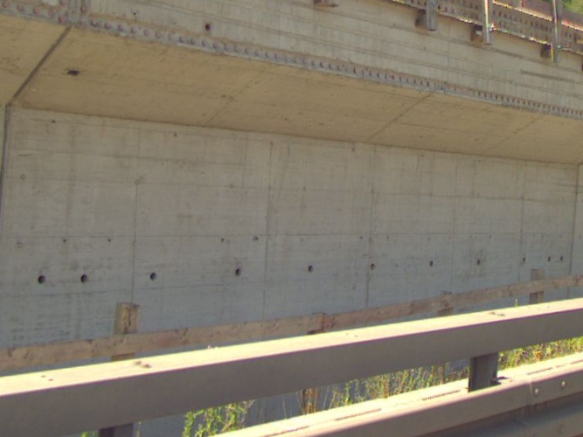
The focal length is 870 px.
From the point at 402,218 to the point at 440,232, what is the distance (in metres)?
0.83

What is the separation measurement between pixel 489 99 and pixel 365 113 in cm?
177

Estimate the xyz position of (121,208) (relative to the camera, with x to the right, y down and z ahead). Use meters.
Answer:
(-1.64, -0.10, 8.27)

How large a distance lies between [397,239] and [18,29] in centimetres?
599

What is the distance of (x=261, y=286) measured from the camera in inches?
376

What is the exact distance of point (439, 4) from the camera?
967cm

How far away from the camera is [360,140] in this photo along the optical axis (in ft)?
34.7

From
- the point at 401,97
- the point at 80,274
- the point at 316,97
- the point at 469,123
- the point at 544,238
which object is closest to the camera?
the point at 80,274

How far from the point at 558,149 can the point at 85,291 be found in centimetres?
819

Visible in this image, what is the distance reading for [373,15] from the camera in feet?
29.8

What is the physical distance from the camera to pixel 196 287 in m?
8.92

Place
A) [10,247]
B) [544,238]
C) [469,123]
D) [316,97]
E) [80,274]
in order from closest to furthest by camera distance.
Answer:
[10,247], [80,274], [316,97], [469,123], [544,238]

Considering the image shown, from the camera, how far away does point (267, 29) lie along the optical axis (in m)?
8.06

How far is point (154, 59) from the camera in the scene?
7471 millimetres

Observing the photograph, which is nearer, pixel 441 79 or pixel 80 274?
pixel 80 274

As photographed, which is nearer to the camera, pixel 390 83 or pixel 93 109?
pixel 93 109

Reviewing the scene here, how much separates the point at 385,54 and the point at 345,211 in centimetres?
204

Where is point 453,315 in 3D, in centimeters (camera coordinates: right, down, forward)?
(222, 128, 1210)

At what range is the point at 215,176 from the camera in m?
9.05

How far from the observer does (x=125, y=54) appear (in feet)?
23.9

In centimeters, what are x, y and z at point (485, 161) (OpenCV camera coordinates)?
(275, -79, 1245)

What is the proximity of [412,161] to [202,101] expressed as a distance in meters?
3.77

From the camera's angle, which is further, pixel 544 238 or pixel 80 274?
pixel 544 238
